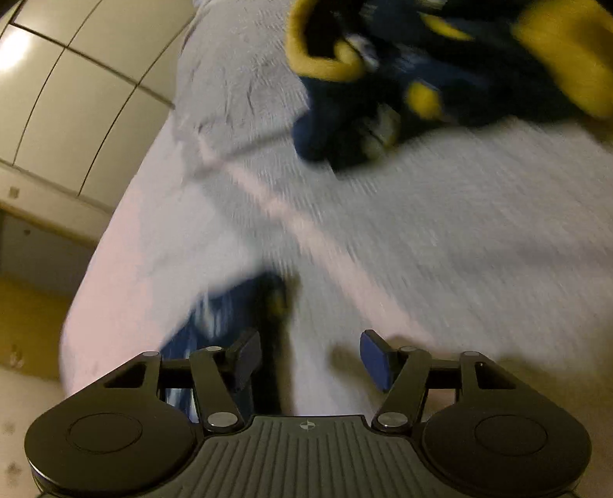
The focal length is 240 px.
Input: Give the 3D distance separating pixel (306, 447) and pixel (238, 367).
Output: 5.6 centimetres
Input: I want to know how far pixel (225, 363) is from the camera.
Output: 9.2 centimetres
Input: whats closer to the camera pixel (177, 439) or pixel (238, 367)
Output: pixel (177, 439)
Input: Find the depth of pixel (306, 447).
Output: 4.6 centimetres
